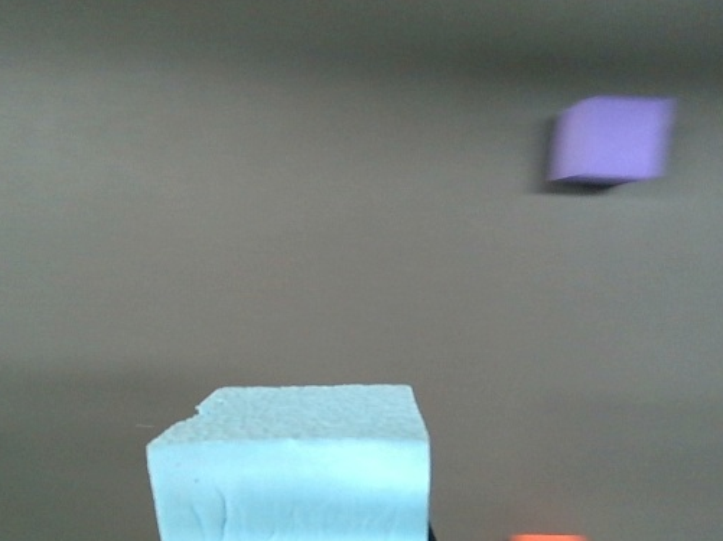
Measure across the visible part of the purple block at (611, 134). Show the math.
Physical size ~ 6.7 cm
Opposite edges: (610, 184), (613, 96)
Size in the image = sqrt((613 - 610)**2 + (184 - 96)**2) = 88 px
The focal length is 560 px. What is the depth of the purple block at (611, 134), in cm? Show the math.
Distance from the camera = focal length * physical size / size in the image = 560 * 6.7 / 88 = 42.6 cm
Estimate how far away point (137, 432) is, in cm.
57.8
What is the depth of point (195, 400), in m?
0.567
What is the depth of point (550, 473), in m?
0.562
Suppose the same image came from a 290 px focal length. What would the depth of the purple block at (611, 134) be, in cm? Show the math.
Distance from the camera = focal length * physical size / size in the image = 290 * 6.7 / 88 = 22.1 cm
